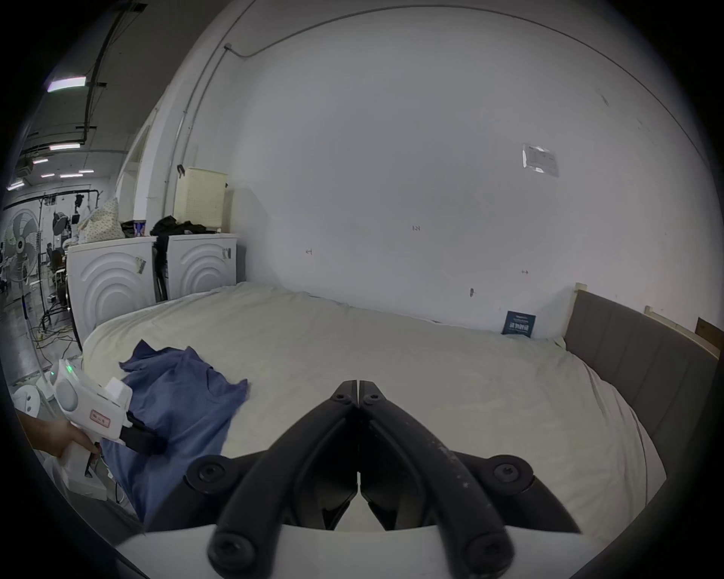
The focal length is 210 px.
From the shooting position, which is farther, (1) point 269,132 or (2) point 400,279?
(1) point 269,132

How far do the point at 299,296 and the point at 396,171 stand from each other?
0.893 meters

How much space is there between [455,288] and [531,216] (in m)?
0.574

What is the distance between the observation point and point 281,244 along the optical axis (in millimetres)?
1402

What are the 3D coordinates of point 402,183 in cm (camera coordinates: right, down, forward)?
(21.8, -57.2, 104.8)

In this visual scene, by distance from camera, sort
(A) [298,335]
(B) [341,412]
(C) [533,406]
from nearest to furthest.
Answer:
(B) [341,412] → (C) [533,406] → (A) [298,335]

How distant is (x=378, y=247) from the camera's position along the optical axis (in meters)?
1.158

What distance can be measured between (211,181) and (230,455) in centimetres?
176.6

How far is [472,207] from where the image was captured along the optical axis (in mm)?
942

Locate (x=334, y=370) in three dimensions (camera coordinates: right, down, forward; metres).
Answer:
(-0.075, 0.219, 0.552)

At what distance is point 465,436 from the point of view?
1.112ft

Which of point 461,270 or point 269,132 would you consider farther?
point 269,132

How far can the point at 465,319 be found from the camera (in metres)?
1.046

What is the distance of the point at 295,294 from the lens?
123.3cm

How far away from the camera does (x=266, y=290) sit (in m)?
1.224

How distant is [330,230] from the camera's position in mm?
1247

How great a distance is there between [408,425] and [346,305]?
1.077 metres

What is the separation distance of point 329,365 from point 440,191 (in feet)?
3.182

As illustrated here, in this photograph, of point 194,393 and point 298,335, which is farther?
point 298,335

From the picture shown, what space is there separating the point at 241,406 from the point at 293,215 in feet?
4.059

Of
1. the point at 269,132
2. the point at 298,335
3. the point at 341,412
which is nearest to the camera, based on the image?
the point at 341,412

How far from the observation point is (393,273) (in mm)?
1150

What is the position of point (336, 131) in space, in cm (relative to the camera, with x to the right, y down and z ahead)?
(-16.6, -101.3, 111.7)
